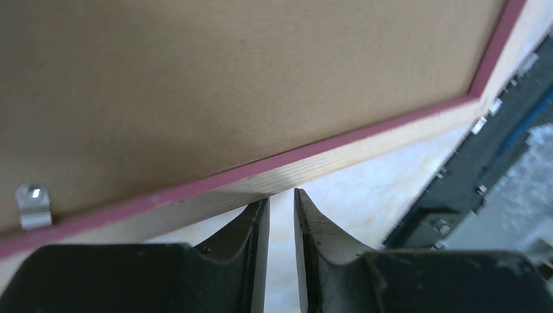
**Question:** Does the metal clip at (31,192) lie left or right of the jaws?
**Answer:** left

